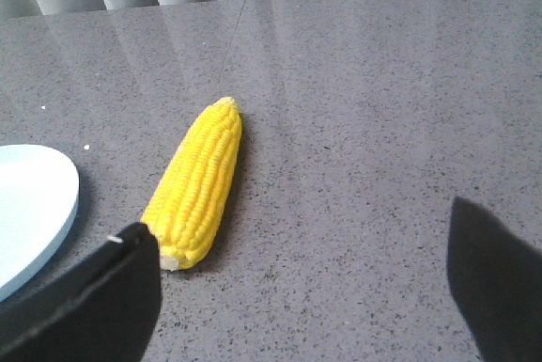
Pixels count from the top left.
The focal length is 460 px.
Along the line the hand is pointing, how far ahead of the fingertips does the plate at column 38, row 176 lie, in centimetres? 26.6 cm ahead.
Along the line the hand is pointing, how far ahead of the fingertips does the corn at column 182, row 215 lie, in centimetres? 16.7 cm ahead.
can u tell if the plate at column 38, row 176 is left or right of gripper Left, that's it.
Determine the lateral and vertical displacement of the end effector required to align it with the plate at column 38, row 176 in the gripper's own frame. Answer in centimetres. It's 23.0 cm left and 11.3 cm down.
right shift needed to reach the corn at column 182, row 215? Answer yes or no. no
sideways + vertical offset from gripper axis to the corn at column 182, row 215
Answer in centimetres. You'd move 8.0 cm left and 9.2 cm down.
